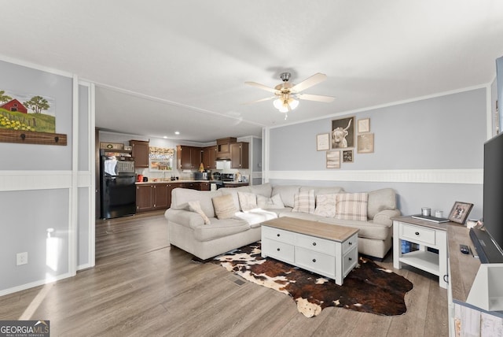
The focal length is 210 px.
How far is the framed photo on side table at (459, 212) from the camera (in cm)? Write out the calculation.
Edges: (465, 202), (455, 222)
Actual size ≈ 28.1 cm
Size in pixels = √((465 - 455)² + (222 - 202)²) = 22 px
Depth = focal length × actual size / size in pixels = 210 × 28.1 / 22 = 268.2 cm
